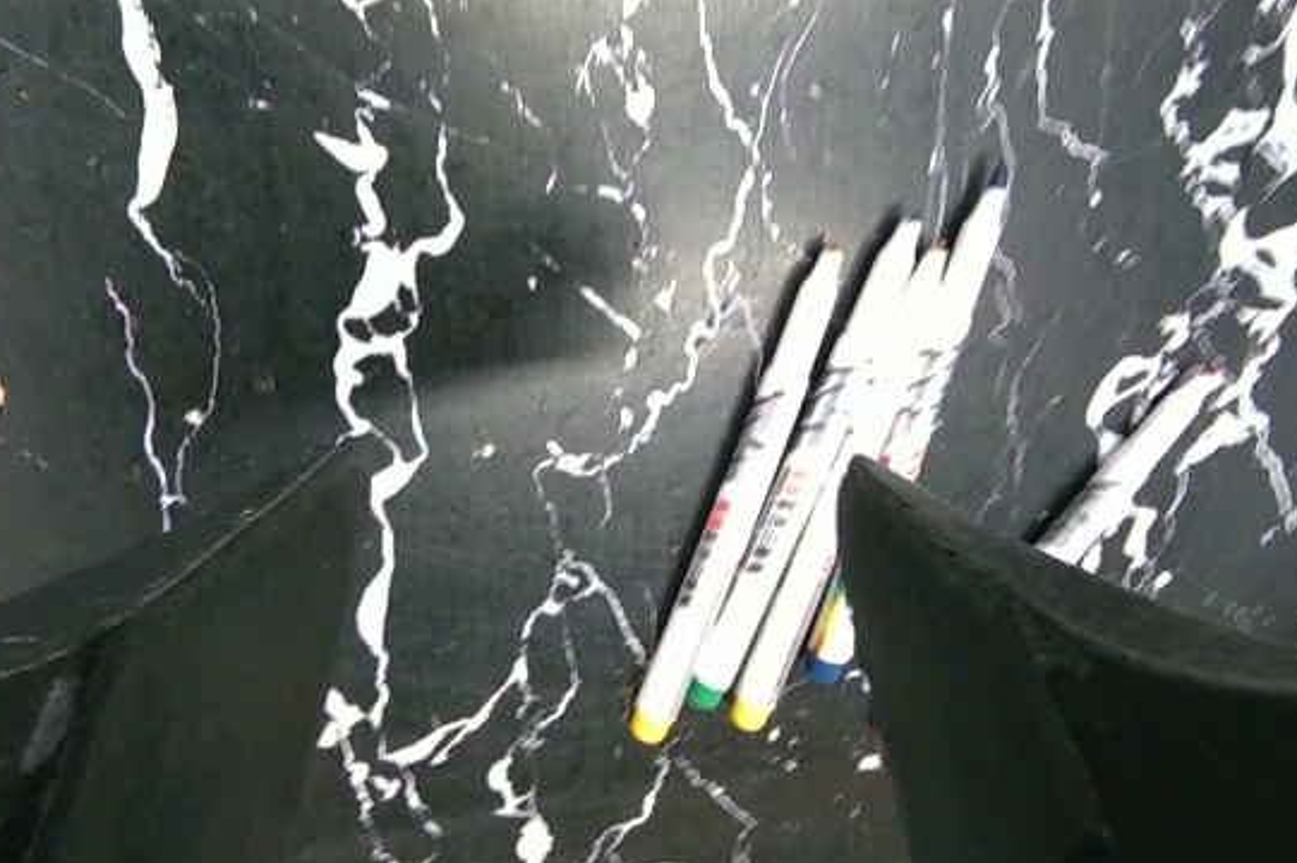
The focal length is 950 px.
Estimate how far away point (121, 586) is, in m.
0.088
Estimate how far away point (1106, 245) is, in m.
0.225
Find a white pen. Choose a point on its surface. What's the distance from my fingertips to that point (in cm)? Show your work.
Where the fingertips would meet: at (594, 464), depth ≈ 14.9 cm
White pen: at (785, 379), depth ≈ 21.7 cm
Forward = object depth − fingertip depth = 21.7 − 14.9 = 6.8 cm
Right of the fingertips ≈ 4.3 cm
Down from the fingertips ≈ -1.1 cm
Total distance = √(forward² + right² + down²) = √(6.8² + 4.3² + (-1.1)²) = 8.1 cm
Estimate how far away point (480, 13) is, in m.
0.178
